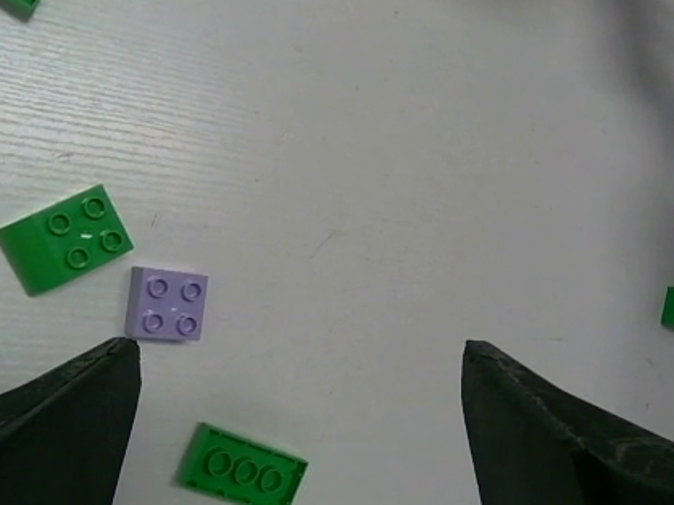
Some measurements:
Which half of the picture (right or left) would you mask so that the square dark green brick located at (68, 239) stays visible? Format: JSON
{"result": "right"}
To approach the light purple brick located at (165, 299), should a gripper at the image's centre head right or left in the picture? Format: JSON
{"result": "left"}
